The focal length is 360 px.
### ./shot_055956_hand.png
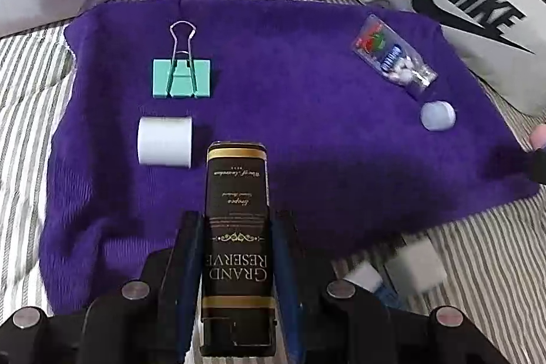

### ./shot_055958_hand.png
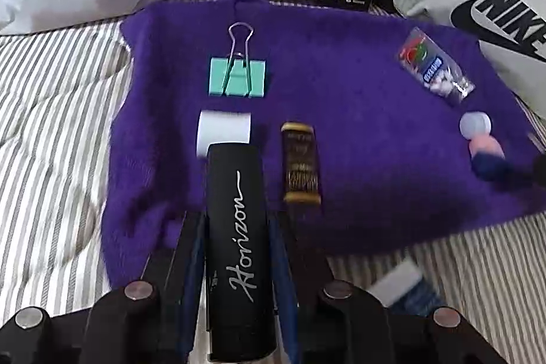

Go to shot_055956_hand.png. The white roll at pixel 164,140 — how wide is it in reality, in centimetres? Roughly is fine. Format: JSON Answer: {"estimate_cm": 3}
